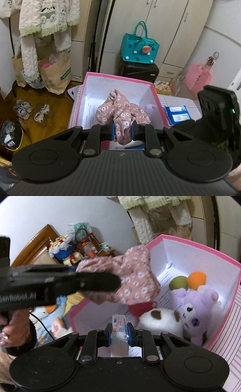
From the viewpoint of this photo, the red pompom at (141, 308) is 227 mm away.
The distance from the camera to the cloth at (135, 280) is 110 mm.
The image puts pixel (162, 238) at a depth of 232 mm.
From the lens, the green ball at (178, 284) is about 226 mm away.
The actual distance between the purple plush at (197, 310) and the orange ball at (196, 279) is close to 98 mm.
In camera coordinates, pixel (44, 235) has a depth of 773 mm.
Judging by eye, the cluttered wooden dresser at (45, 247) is 828 mm from the camera.
